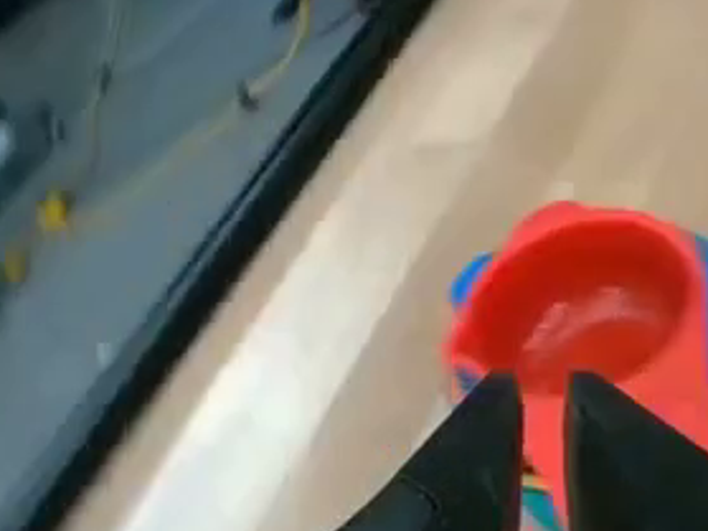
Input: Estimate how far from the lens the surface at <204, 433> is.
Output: Roughly 13.8 in.
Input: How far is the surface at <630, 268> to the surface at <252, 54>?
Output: Roughly 113.7 in.
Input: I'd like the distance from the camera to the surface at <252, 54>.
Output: Roughly 116.4 in.
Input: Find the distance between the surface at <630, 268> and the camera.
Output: Roughly 7.7 in.
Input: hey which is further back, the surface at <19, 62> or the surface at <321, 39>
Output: The surface at <19, 62>.
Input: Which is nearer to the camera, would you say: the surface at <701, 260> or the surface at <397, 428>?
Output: The surface at <701, 260>.
